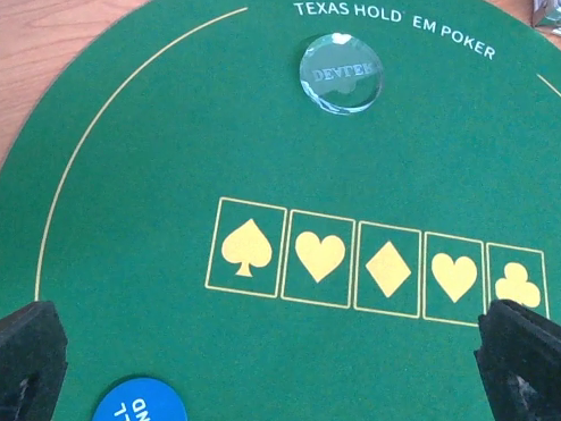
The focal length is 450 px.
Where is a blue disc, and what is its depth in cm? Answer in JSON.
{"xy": [142, 409], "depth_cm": 22.9}
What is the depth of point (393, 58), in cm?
33.4
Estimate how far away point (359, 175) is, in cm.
29.8
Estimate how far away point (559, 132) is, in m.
0.338
